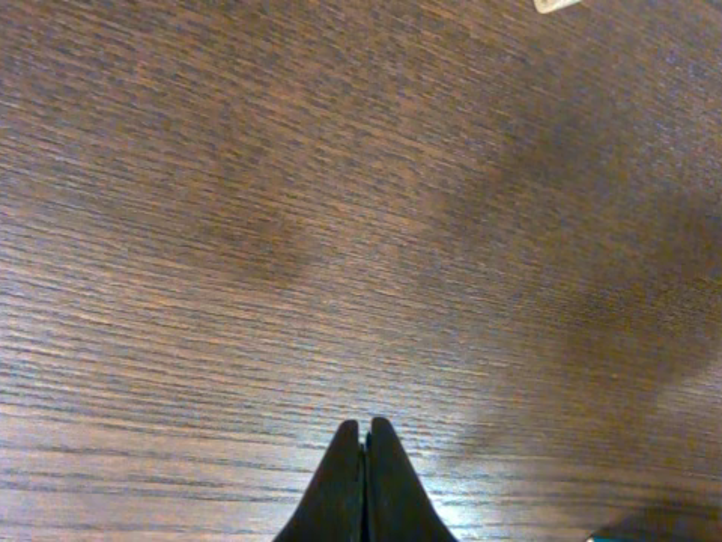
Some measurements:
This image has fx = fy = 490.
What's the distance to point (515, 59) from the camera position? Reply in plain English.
The estimated depth of point (515, 59) from the camera is 0.121 m.
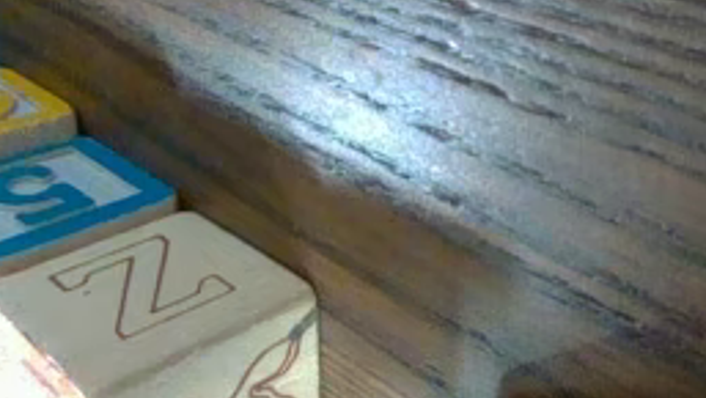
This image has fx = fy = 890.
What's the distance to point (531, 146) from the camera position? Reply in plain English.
The estimated depth of point (531, 146) from the camera is 0.080 m.
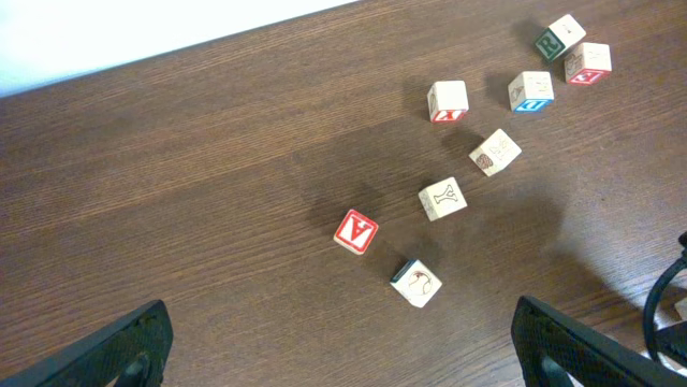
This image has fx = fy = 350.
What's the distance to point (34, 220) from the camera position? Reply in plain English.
The estimated depth of point (34, 220) from the camera is 0.325 m.
